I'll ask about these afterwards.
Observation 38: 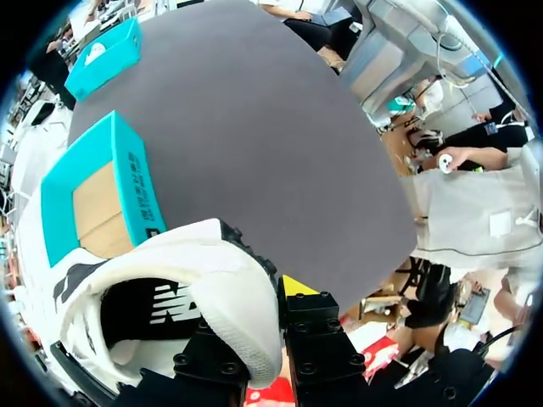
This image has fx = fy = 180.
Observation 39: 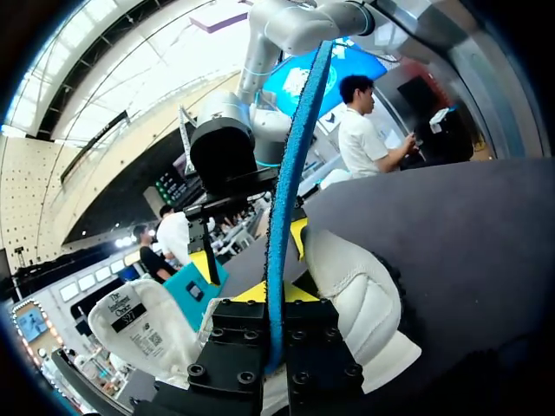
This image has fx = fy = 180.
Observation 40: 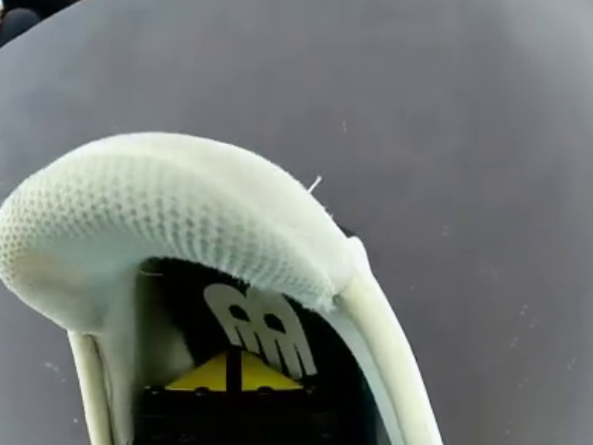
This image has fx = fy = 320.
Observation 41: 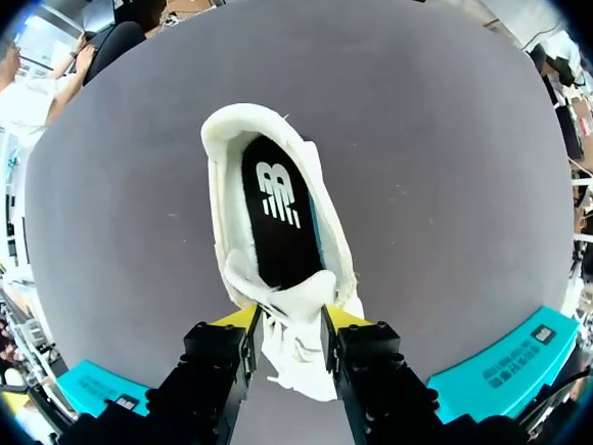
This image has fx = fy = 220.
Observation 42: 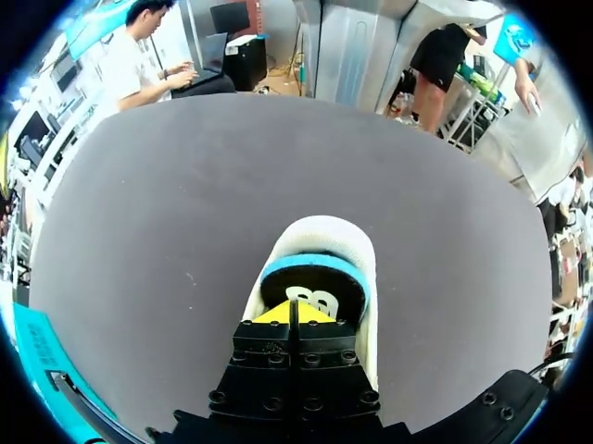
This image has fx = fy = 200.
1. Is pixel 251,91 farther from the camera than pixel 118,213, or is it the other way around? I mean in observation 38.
Pixel 251,91
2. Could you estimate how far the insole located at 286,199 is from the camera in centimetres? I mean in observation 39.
6.9 cm
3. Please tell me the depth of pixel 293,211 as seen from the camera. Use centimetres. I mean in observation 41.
17.8 cm
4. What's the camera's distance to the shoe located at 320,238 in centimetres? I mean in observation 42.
9.1 cm
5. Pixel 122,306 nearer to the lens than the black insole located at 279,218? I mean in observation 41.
No
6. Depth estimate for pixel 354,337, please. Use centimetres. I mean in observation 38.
88.8 cm
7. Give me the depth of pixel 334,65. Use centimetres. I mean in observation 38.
150.5 cm
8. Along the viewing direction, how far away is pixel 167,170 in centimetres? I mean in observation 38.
34.0 cm
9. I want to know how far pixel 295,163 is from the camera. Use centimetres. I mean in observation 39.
6.6 cm
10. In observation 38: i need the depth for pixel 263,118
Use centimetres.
39.7 cm
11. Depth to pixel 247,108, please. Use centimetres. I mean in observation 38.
39.4 cm
